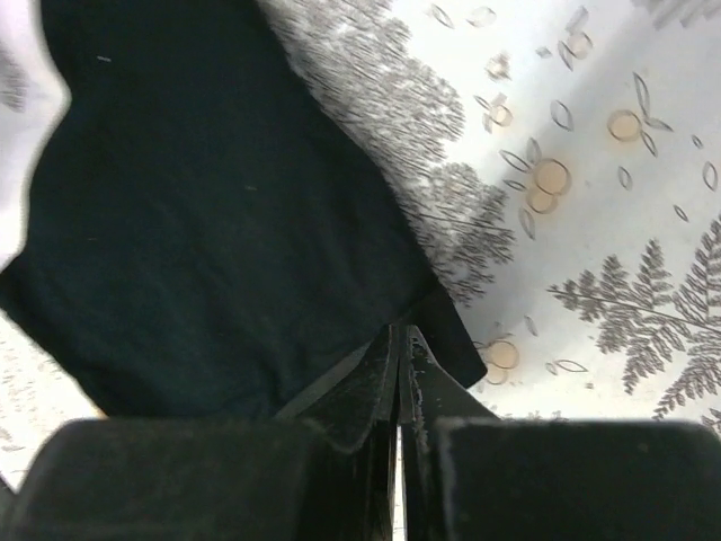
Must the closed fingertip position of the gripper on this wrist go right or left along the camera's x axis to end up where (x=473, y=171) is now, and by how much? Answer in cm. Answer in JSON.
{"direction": "right", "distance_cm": 2.4}

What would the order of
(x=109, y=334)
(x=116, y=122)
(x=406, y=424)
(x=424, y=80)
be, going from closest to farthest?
(x=406, y=424) < (x=424, y=80) < (x=116, y=122) < (x=109, y=334)

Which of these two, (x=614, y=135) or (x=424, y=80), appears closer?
(x=614, y=135)

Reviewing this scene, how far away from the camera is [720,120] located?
0.402ft

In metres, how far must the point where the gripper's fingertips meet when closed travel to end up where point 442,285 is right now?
0.027

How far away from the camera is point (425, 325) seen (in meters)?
0.164

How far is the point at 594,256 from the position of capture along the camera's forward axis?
143mm

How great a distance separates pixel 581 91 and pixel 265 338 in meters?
0.141

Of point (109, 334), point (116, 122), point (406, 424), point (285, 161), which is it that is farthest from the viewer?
point (109, 334)

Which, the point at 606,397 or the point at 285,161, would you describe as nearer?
the point at 606,397

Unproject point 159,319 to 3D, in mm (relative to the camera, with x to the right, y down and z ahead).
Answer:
(-85, 21, 214)

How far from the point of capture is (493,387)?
0.539ft

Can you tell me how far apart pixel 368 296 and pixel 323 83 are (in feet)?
0.247

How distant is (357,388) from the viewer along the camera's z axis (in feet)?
0.310

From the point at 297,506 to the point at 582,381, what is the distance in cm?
14.3

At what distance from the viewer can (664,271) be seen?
0.442 ft

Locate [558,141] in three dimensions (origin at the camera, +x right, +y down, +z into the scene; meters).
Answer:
(0.059, -0.039, 0.141)

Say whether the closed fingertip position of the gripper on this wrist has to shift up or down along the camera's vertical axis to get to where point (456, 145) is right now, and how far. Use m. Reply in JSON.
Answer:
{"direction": "up", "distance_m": 0.060}

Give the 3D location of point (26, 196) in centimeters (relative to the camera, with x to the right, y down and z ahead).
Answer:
(-14.7, -3.3, 22.8)

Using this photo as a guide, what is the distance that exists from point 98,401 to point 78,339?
0.030 meters

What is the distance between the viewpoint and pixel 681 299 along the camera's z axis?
134 millimetres

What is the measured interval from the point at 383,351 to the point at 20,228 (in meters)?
0.226

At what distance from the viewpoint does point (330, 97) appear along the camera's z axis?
17.1 cm

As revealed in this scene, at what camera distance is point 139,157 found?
204mm

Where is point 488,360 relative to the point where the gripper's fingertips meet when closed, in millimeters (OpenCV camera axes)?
(32, 11, 15)

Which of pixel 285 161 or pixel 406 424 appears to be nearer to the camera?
pixel 406 424

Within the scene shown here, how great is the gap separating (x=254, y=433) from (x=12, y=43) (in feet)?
0.894
